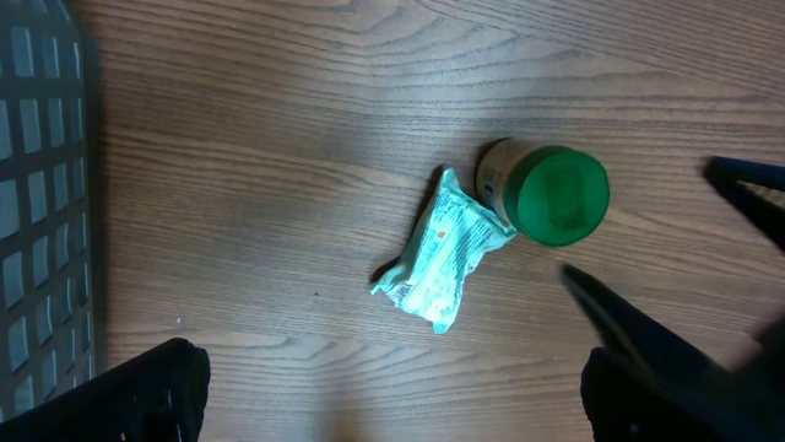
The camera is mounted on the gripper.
Projected onto the approach axis, the distance from the fingertips to the dark grid basket @ (53, 354) comes to 10.6 cm.
The approach-axis offset between the TCP and the teal packet @ (461, 231) is 20.6 cm.
The gap from the gripper tips to the green-lidded jar @ (543, 188) is around 19.5 cm.
Seen from the wrist camera, the dark grid basket @ (53, 354) is offset from the fingertips by 20.3 cm to the left.
To center on the teal packet @ (461, 231), the arm must translate right.
